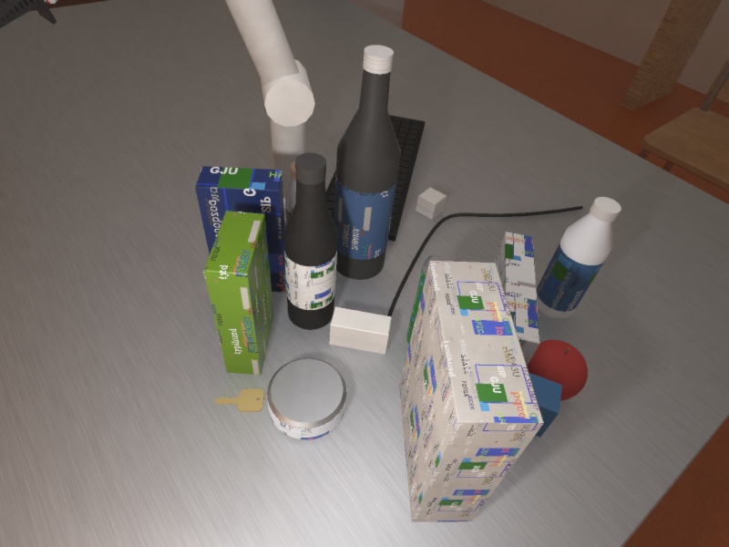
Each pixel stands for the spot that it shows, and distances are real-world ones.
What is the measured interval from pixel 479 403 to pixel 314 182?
260mm

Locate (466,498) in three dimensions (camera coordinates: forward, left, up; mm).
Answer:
(428, -89, -197)

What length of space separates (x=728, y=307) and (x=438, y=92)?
70.5cm

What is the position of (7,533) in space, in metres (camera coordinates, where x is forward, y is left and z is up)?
(0.438, 0.320, -0.234)

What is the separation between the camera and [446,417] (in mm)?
354

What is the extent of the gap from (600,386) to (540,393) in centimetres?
12.9

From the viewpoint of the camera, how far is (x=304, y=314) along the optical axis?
598mm

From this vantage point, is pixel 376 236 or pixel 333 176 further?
pixel 333 176

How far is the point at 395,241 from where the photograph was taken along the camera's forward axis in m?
0.745

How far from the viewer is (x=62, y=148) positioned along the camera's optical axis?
845 millimetres

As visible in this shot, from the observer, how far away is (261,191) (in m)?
0.537

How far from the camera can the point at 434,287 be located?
16.00 inches

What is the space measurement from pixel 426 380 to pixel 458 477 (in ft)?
0.263

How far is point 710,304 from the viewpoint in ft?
2.320

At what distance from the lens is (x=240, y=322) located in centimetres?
49.7

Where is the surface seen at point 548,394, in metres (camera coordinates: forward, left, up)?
(0.517, -0.195, -0.128)

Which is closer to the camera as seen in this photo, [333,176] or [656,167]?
[333,176]

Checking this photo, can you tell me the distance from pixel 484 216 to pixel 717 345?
1.204 feet

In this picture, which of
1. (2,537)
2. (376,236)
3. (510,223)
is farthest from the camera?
(510,223)

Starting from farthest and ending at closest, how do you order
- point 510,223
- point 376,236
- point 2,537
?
point 510,223 > point 376,236 > point 2,537

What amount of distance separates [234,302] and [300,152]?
298 mm

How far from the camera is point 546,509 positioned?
490 millimetres

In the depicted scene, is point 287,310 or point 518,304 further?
point 287,310
